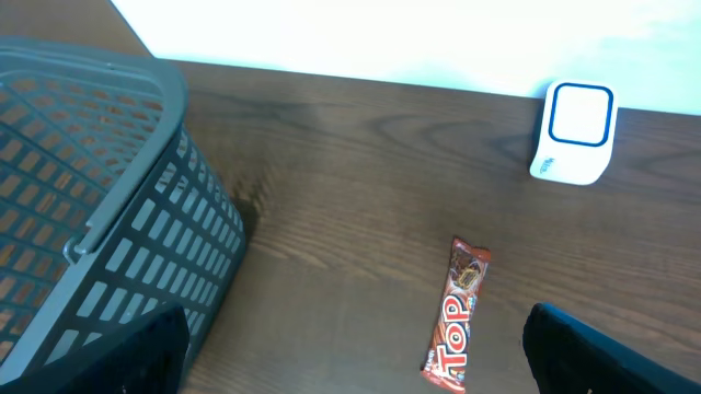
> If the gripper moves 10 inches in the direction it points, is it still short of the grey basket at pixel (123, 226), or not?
No.
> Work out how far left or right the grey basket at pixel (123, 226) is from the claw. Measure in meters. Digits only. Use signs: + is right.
-0.169
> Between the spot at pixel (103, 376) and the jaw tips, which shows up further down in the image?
The spot at pixel (103, 376).
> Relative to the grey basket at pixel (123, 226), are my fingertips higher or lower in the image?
Lower.
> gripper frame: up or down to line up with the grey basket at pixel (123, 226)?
down
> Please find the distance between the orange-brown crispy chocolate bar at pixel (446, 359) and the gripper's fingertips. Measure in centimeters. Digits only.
37.7
